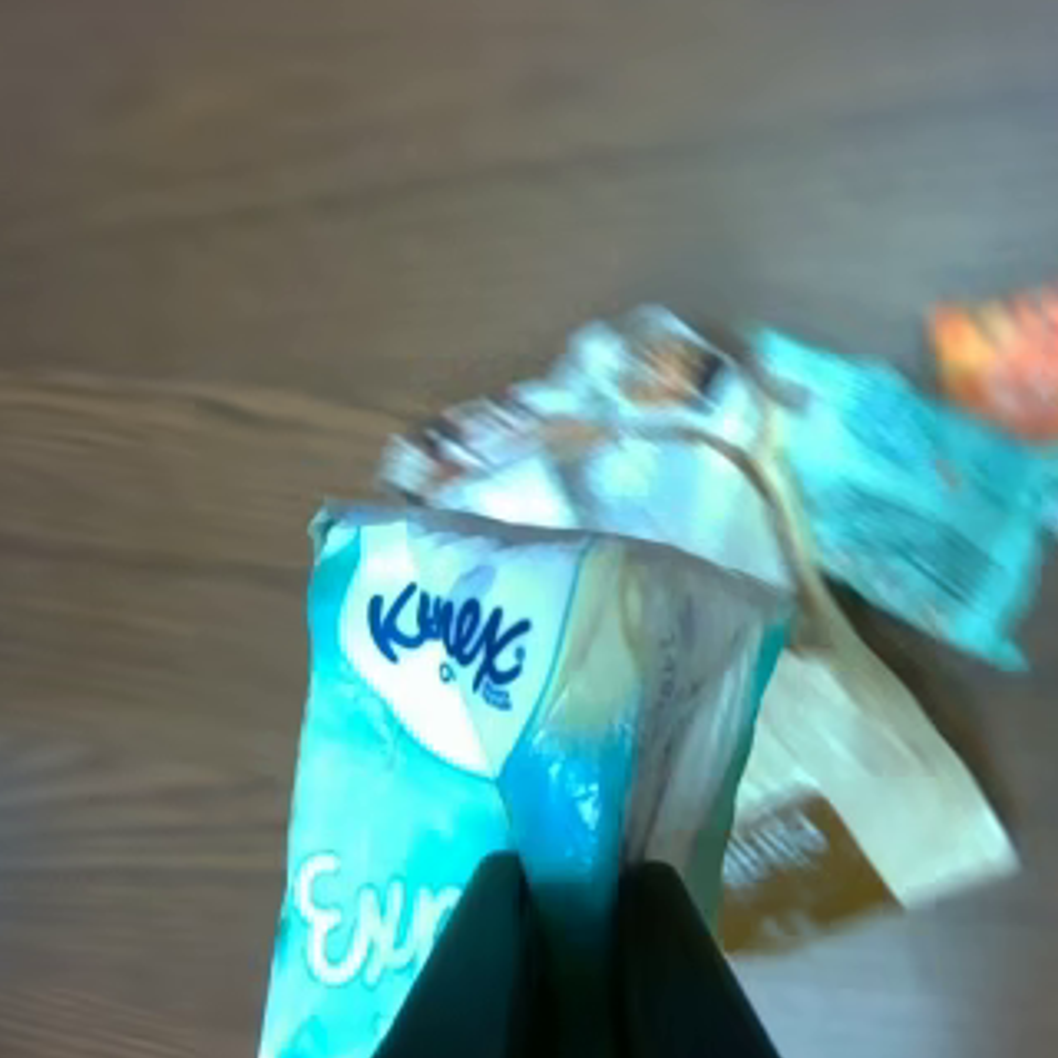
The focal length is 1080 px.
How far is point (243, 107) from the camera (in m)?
0.423
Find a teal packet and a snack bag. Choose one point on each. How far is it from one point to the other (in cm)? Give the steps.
Teal packet: at (924, 487), depth ≈ 32.6 cm
Snack bag: at (1026, 348), depth ≈ 32.8 cm
Difference in the image plane ≈ 5.3 cm
Depth difference = 32.8 − 32.6 = 0.2 cm
Distance = √(difference in the image plane² + depth difference²) = √(5.3² + 0.2²) = 5.3 cm
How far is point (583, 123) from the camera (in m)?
0.387
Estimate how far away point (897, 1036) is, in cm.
39.1
